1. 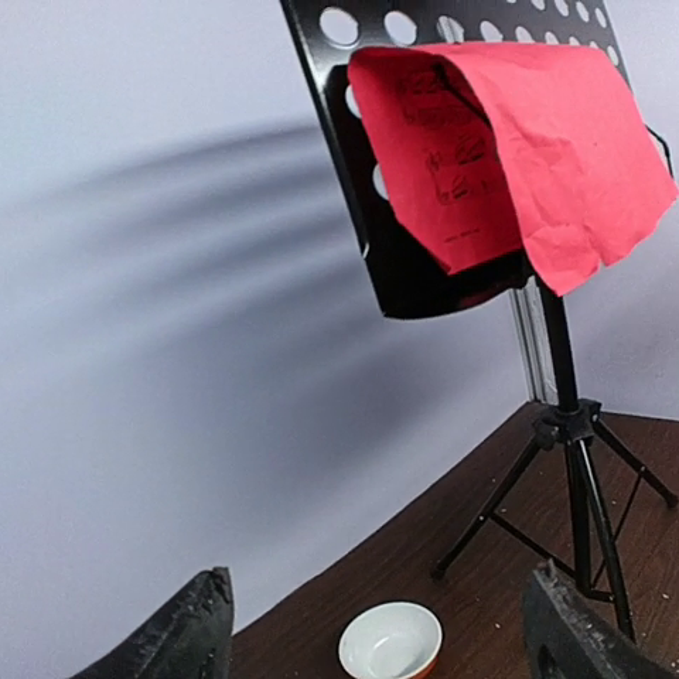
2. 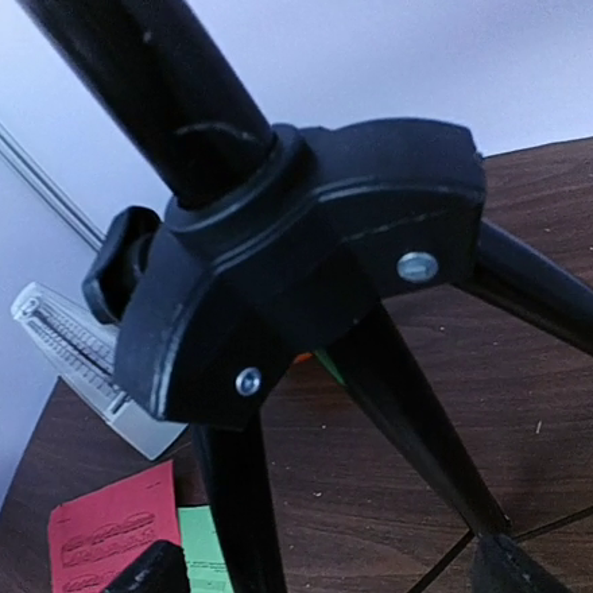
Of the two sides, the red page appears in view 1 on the right.
